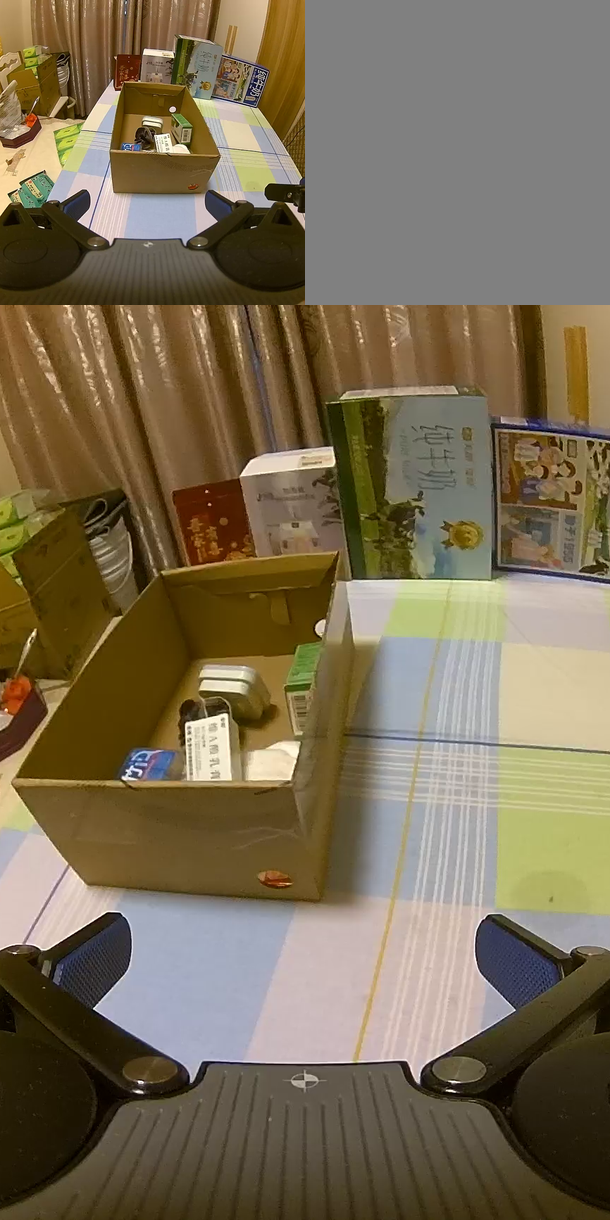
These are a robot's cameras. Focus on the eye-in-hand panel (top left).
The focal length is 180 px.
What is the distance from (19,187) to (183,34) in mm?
1681

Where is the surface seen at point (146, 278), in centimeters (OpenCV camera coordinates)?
(-0.2, 3.8, 4.3)

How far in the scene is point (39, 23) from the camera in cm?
113.5

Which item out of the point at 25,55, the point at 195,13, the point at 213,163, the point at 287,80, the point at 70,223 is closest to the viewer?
the point at 70,223

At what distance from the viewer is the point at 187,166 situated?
335mm

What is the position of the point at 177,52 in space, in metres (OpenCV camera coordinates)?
(0.104, -0.406, 0.630)

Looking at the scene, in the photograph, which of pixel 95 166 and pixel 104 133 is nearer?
pixel 95 166

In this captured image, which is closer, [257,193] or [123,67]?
[257,193]

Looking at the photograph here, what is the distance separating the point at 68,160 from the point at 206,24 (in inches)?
62.13

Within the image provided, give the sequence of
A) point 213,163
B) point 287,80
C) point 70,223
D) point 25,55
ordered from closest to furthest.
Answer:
1. point 70,223
2. point 213,163
3. point 287,80
4. point 25,55

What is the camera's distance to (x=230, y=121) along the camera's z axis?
26.60 inches

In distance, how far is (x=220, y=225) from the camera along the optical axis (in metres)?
0.071

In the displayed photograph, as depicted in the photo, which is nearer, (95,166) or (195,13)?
(95,166)

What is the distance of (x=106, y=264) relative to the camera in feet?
0.158

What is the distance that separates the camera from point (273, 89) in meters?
0.819

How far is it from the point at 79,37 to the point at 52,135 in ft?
3.494

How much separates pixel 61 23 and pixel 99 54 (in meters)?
0.551

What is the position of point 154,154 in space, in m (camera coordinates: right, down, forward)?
(0.003, 0.003, 0.308)

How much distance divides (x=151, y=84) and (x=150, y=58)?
0.651 feet

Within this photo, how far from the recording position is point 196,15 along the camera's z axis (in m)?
1.193

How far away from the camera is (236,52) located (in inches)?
36.44

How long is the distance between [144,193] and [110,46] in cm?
151.1

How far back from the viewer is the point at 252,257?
0.046m
